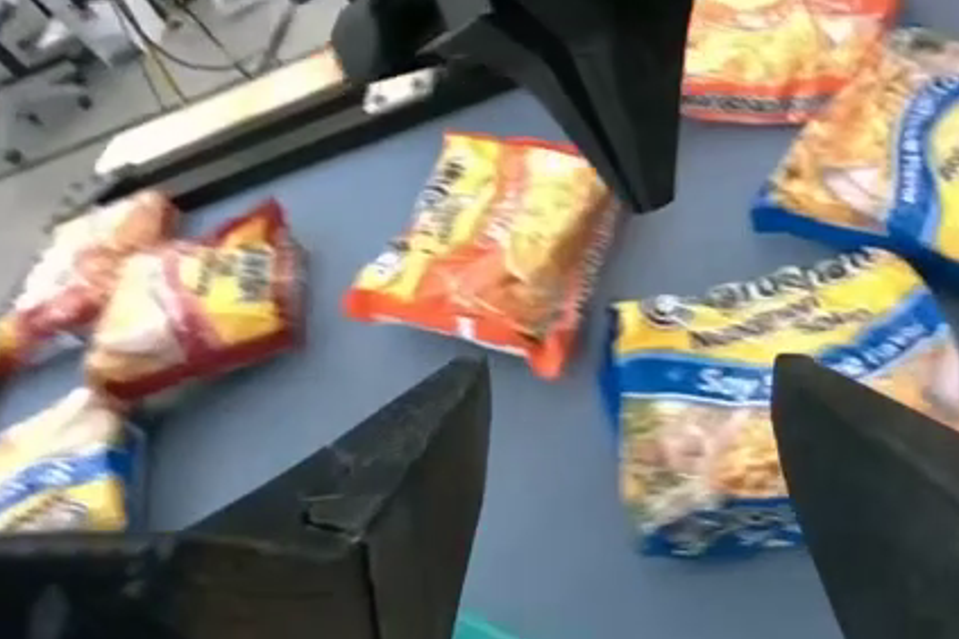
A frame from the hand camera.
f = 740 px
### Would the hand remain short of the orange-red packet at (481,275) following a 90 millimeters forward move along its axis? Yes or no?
Yes.

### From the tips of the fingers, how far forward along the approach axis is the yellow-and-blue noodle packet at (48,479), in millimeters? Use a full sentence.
The remaining forward travel before the fingers are even with the yellow-and-blue noodle packet at (48,479) is 202 millimeters.

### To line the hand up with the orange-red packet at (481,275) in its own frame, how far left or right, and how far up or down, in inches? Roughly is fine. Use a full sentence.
Aligning the claw with the orange-red packet at (481,275) in gripper coordinates takes 2 inches left and 3 inches down.

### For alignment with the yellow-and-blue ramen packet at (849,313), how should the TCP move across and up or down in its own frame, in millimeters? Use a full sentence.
To center the yellow-and-blue ramen packet at (849,313) on the tool axis, the gripper moves 88 millimeters right and 52 millimeters down.

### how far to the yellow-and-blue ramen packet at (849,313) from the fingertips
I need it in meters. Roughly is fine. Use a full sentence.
From the fingertips, the distance to the yellow-and-blue ramen packet at (849,313) comes to 0.17 meters.

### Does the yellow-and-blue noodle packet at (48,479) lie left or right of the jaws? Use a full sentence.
With respect to the fingers, the yellow-and-blue noodle packet at (48,479) is located on the left.

